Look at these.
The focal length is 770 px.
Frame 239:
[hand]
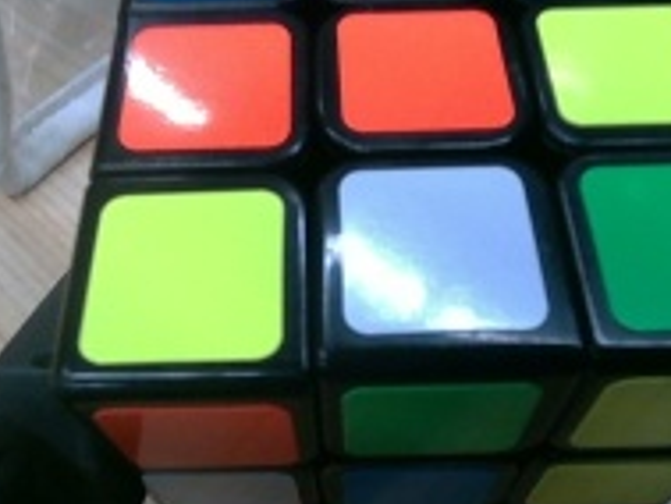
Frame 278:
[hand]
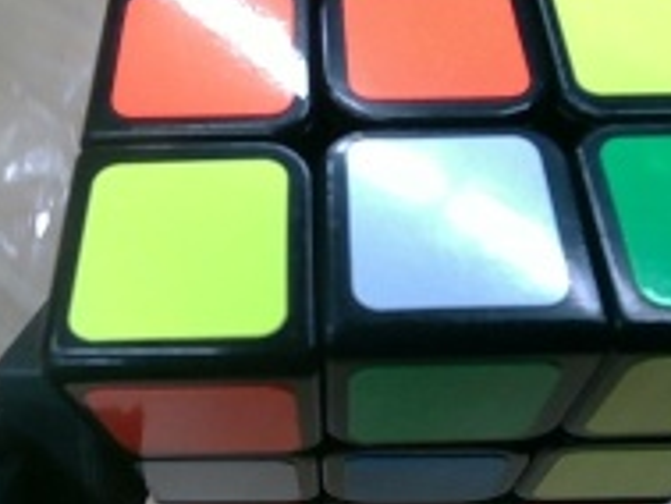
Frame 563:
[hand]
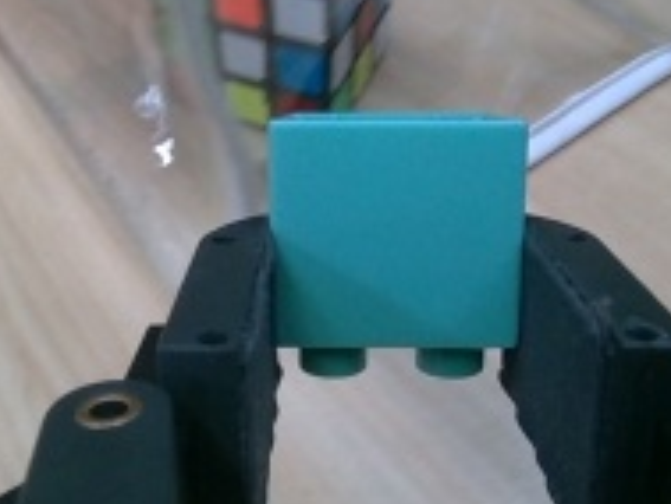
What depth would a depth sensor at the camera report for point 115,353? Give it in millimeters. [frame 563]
195
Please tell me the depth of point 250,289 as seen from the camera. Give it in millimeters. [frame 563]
80
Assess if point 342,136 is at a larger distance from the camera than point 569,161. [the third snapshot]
No
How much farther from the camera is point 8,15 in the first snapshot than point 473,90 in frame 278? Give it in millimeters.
92
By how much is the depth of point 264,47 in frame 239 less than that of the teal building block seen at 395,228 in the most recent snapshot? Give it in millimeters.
27
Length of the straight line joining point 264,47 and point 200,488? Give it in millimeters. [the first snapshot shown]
40
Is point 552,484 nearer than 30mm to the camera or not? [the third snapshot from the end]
No
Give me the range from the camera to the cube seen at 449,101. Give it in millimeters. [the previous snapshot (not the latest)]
64
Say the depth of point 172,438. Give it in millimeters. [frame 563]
64
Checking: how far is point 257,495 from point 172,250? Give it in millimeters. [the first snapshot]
29
